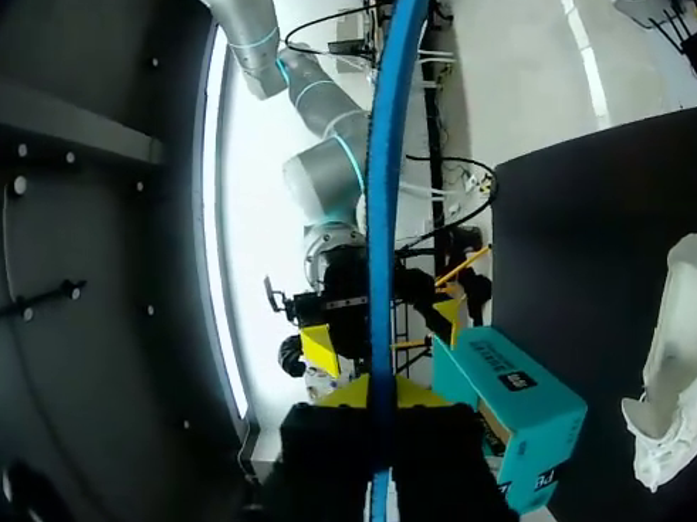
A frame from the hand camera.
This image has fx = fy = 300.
**Question:** Work out how far point (x=301, y=287) is from the camera's viewpoint. (Unit: feet)
**Answer:** 10.5 feet

**Question:** Please identify which of point (x=508, y=129) and point (x=219, y=169) is nearest the camera.
**Answer:** Point (x=508, y=129)

**Question:** Which object lies further away from the lens, point (x=594, y=169) or point (x=412, y=317)?
**Answer:** Point (x=412, y=317)

**Question:** Give me the depth of point (x=466, y=229). (Unit: feet)
**Answer:** 7.9 feet

**Question:** What's the depth of point (x=213, y=380) in this frame in feet?
**Answer:** 9.8 feet

